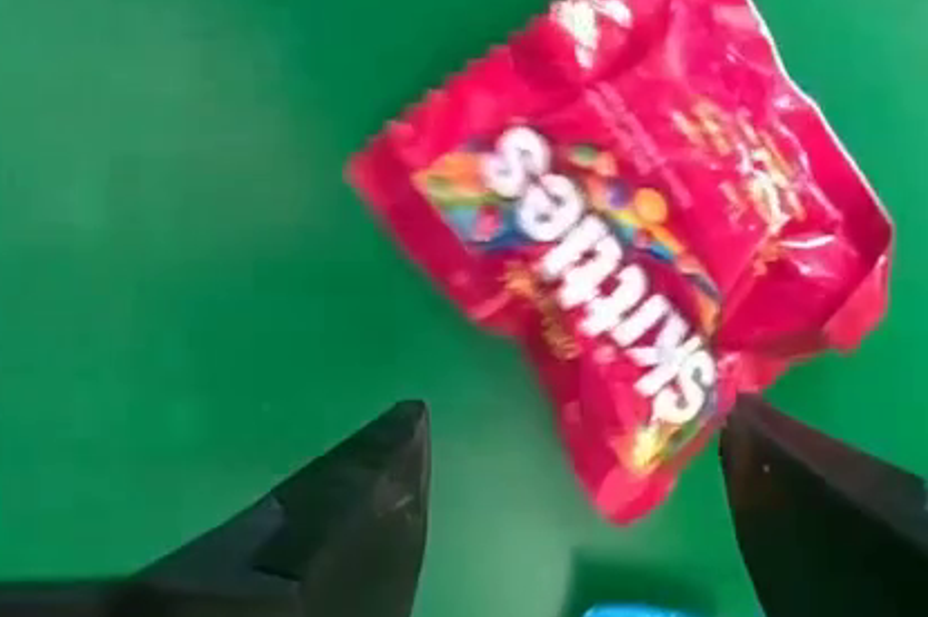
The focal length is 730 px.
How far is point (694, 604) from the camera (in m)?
0.146
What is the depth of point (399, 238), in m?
0.118
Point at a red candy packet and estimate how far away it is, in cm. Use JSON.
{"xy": [620, 191], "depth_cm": 11.5}
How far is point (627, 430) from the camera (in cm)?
11.8
